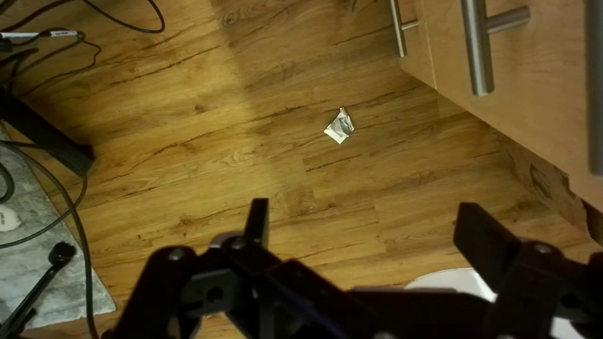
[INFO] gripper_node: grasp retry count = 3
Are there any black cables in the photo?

Yes, there are black cables on the left side of the photo.

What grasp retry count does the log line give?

The log line gives a grasp retry count of 3.

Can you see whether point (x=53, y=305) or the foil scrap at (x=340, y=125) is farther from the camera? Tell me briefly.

Point (x=53, y=305), I'd say.

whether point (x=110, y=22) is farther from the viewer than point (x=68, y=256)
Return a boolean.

False

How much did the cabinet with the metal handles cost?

I can't tell what the cabinet cost from the photo.

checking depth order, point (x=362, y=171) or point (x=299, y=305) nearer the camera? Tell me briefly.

Point (x=299, y=305), by the look of it.

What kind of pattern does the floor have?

The floor has a wood-grain pattern with darker streaks and knots.

